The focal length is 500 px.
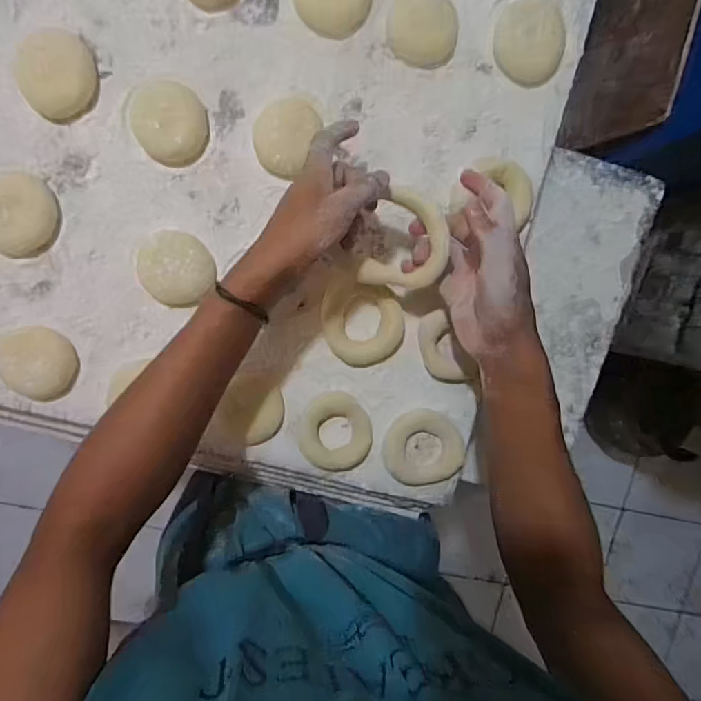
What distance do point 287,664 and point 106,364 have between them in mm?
302

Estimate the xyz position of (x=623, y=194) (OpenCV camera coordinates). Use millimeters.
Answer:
(306, -174, 555)

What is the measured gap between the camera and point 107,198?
42.9 centimetres

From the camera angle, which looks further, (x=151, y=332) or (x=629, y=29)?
(x=629, y=29)

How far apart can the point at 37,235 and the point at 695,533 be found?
5.905 ft

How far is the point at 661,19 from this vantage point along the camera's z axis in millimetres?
757

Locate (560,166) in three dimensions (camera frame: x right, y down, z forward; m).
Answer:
(0.233, -0.204, 0.548)

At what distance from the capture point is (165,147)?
0.413m

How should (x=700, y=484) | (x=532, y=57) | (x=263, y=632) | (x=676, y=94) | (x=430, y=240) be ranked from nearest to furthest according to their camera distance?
(x=263, y=632) → (x=430, y=240) → (x=532, y=57) → (x=676, y=94) → (x=700, y=484)

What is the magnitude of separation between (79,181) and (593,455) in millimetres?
1521

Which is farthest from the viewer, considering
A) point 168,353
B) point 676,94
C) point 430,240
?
point 676,94

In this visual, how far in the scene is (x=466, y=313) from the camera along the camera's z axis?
0.389 metres

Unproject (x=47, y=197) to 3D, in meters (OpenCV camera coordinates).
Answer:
(-0.258, -0.130, 0.422)

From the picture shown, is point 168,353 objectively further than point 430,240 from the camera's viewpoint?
No

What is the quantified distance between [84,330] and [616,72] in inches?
35.09

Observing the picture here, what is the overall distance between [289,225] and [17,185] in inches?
9.90

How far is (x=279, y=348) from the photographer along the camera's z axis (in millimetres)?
450

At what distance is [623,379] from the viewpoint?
1.232 meters

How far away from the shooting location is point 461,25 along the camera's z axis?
16.96 inches

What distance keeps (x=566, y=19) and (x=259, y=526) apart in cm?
54.4

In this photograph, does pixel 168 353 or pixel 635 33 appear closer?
pixel 168 353

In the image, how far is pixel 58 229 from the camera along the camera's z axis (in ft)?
1.399

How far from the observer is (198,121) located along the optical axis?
1.365 ft
